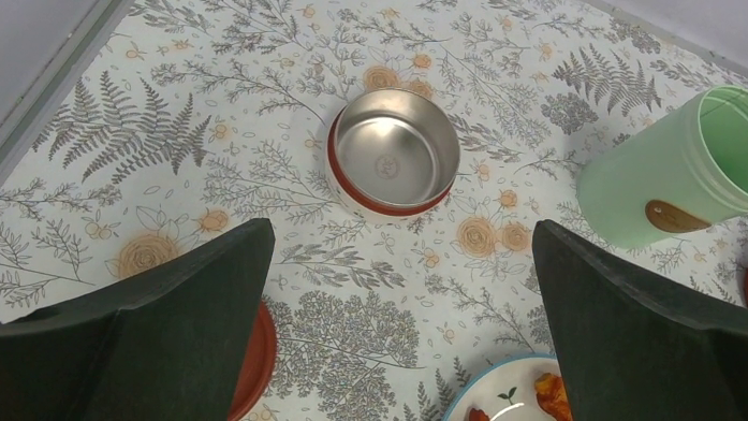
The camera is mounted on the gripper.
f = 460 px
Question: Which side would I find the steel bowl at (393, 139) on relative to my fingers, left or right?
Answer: left

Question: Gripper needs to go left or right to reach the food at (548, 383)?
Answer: right

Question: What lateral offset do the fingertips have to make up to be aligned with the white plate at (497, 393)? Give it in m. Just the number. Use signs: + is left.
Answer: -0.074

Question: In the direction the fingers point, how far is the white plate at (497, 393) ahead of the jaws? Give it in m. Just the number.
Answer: 0.020

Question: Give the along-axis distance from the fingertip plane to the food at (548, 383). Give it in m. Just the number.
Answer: 0.025

